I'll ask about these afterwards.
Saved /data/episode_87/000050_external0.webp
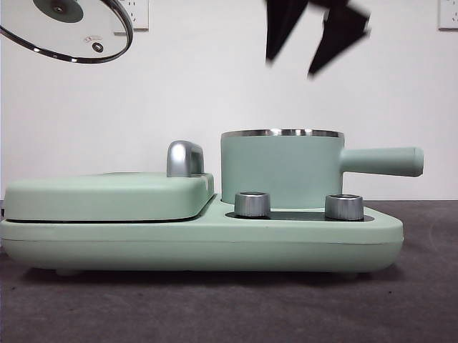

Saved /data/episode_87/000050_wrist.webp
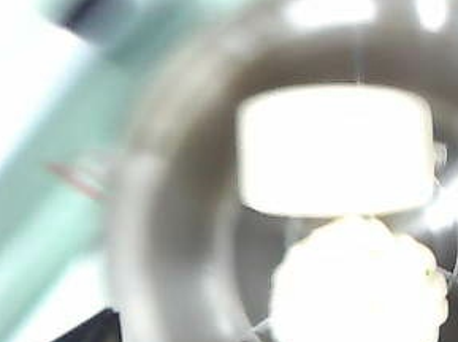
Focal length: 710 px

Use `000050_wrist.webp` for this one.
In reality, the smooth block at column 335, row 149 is 4 centimeters wide.
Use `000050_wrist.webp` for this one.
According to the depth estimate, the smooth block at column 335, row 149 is 21 centimeters from the camera.
